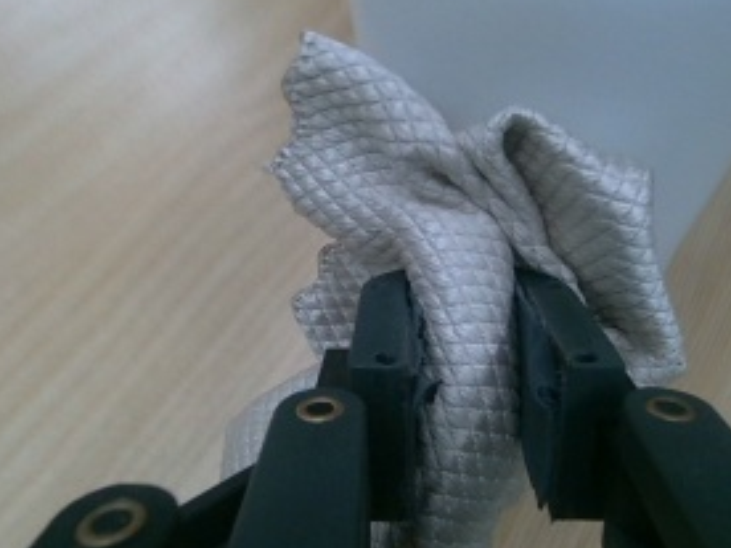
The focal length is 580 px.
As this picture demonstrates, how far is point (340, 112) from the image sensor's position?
96 mm

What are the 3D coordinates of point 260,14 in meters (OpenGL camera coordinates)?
(-0.044, 0.112, -0.253)

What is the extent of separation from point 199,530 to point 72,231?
0.551 ft

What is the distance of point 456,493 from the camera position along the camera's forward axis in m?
0.084

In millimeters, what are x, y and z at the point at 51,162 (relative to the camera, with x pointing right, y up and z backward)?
(-116, 41, -221)

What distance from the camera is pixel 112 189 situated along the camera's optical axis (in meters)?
0.212

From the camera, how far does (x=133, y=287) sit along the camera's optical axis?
7.50 inches

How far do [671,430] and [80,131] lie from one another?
230 millimetres

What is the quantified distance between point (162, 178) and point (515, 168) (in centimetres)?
15.2

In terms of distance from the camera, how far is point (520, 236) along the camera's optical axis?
97 millimetres

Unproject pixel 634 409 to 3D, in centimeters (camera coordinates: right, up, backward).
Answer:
(3.2, -1.6, -6.6)

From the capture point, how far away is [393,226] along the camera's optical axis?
0.096 metres

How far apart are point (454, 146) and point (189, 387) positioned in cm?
11.4

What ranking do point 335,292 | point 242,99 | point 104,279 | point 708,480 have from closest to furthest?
1. point 708,480
2. point 335,292
3. point 104,279
4. point 242,99

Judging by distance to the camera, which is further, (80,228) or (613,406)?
(80,228)

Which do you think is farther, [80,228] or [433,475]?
[80,228]

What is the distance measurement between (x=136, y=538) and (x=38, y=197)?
0.192 m

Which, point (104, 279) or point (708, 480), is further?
point (104, 279)

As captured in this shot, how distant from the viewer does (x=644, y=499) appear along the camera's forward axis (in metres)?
0.058

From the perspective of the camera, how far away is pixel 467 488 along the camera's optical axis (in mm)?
84

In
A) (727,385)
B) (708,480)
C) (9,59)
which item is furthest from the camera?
(9,59)

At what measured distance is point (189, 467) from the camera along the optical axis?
160 mm

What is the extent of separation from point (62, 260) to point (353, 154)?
0.142 meters
